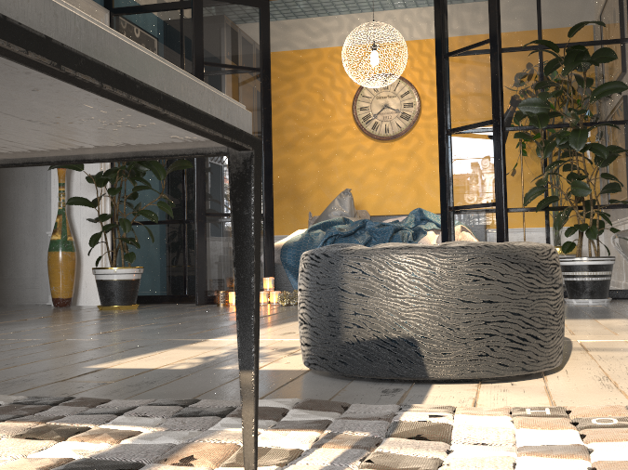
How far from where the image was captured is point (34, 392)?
2.03 metres

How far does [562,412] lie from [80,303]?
539cm

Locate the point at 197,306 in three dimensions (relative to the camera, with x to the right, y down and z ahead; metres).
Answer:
(-0.84, 0.51, 5.96)

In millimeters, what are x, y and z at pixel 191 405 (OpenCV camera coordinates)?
(-246, 341, 1653)

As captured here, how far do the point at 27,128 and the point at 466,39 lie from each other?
5.19 m

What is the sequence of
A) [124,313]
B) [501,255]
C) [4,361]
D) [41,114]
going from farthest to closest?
[124,313] → [4,361] → [501,255] → [41,114]

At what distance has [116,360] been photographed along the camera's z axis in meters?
2.66

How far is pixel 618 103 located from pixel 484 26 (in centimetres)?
108

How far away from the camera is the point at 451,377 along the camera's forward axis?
1975 mm

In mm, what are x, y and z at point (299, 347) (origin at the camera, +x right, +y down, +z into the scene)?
(-53, 400, 2931)

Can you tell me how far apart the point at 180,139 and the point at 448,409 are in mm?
852

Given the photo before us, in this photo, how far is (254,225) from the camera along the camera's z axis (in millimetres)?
1031

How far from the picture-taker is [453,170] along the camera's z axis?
5852 millimetres

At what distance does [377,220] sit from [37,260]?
3.47 meters

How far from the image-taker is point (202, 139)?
993mm

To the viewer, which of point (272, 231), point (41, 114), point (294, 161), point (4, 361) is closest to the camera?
point (41, 114)

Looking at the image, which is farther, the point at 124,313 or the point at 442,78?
the point at 442,78

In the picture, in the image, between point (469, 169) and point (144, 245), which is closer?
point (469, 169)

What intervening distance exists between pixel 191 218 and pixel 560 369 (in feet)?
14.7

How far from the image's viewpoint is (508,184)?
5.84 m

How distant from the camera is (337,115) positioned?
29.1 feet

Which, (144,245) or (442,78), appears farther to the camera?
(144,245)

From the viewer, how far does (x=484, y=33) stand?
5574mm
